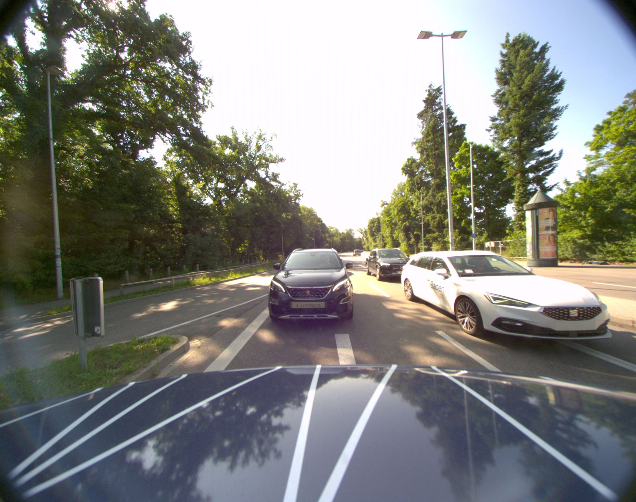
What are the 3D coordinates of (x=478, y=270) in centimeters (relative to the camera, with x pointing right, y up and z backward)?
(368, -39, -516)

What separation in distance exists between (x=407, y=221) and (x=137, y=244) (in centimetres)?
4400

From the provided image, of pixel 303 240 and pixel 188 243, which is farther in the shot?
pixel 303 240

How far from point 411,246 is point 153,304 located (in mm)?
50980

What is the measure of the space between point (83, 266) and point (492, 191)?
40.2 metres

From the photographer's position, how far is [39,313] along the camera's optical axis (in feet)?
25.0

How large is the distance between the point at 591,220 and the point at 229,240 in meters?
33.1

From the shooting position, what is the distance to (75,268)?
12.5m

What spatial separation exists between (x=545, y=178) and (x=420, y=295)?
29914 mm

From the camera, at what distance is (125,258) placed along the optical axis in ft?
54.9

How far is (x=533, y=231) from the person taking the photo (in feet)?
50.4

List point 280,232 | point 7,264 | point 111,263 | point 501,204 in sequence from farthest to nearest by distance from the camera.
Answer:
point 280,232 → point 501,204 → point 111,263 → point 7,264

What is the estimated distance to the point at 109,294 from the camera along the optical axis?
1130 cm

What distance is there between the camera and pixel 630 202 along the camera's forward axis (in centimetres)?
1388

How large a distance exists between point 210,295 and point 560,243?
82.6ft

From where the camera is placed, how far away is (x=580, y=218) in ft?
53.3

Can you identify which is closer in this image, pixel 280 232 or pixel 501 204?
pixel 501 204

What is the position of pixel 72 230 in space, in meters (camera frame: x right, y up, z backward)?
(-13.20, 1.24, -11.96)

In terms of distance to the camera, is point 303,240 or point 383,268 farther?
point 303,240

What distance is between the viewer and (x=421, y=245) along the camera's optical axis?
1782 inches

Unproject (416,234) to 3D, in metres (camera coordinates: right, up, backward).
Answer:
(20.89, 4.13, -47.93)

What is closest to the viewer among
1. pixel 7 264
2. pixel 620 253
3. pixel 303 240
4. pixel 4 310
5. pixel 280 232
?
pixel 4 310

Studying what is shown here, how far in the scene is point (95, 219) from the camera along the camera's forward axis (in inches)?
496
